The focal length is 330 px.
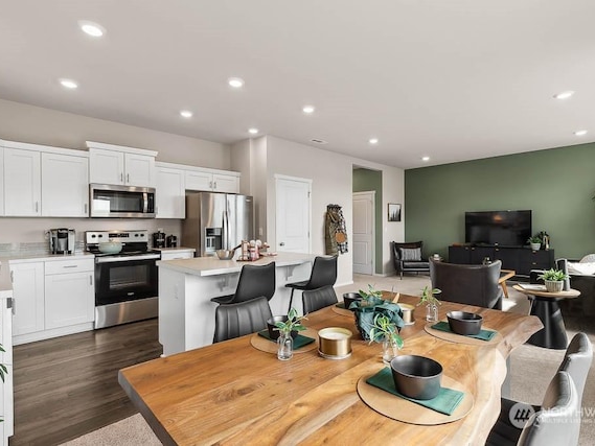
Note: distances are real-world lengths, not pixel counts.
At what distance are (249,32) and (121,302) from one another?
353 centimetres

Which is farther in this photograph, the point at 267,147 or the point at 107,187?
the point at 267,147

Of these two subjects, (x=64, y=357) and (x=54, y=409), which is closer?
(x=54, y=409)

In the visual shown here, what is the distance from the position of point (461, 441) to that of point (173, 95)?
402 cm

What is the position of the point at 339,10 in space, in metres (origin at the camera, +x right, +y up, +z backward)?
(0.29, 1.47, -2.27)

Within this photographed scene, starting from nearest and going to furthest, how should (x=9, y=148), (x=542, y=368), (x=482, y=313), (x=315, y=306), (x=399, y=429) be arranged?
(x=399, y=429)
(x=482, y=313)
(x=315, y=306)
(x=542, y=368)
(x=9, y=148)

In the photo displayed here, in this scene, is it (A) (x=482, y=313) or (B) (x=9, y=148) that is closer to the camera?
(A) (x=482, y=313)

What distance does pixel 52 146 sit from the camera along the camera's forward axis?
4166 millimetres

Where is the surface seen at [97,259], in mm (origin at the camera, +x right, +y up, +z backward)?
(-2425, -445, -4033)

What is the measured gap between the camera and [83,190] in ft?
13.7

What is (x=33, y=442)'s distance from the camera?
2.02 meters

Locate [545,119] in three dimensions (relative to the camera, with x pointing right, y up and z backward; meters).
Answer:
(3.53, 1.47, -4.60)

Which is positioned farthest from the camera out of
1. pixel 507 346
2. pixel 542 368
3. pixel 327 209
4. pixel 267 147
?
pixel 327 209

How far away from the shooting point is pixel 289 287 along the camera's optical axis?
11.6 ft

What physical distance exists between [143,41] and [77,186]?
7.69ft

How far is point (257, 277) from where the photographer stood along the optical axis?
2.72 meters

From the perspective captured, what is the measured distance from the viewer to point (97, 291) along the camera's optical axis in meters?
4.05

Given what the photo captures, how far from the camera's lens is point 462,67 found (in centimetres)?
307

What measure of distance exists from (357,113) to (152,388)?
159 inches

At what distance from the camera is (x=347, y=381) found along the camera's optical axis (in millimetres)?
1078

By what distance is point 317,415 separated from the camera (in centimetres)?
90

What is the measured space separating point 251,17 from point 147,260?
3303 mm

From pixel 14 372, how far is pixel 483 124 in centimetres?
627
